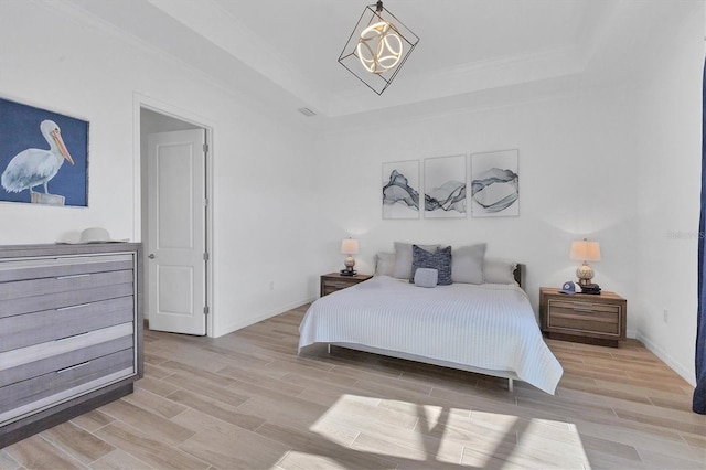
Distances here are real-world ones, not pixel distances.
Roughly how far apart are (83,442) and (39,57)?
2.47 meters

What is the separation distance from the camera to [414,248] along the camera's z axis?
4.23 metres

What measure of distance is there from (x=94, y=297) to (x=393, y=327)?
211cm

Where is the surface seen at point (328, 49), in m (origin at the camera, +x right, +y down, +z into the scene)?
(-0.26, -1.98, 3.49)

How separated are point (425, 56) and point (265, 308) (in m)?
3.62

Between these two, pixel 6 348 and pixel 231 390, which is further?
pixel 231 390

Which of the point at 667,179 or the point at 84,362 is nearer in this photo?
the point at 84,362

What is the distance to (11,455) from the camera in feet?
5.63

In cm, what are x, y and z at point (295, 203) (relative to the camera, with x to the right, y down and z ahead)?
(-88, -48, 497)

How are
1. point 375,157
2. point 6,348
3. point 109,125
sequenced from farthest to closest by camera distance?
point 375,157 → point 109,125 → point 6,348

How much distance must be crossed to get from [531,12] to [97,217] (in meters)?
3.98

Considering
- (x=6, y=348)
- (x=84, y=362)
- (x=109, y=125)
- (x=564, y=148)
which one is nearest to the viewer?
(x=6, y=348)

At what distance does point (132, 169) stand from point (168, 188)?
985 millimetres

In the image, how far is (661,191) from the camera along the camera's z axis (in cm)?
306

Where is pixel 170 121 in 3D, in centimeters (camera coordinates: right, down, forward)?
(-218, -135, 392)

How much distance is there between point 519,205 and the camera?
4148 millimetres

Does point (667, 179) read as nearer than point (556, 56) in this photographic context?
Yes

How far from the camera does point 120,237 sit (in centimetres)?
269

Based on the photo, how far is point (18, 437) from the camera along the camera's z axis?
1.82 m

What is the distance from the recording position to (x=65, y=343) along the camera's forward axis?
78.5 inches

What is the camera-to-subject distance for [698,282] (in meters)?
2.22

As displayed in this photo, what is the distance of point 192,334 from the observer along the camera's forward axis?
367cm

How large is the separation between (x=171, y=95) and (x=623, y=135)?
4.81 meters
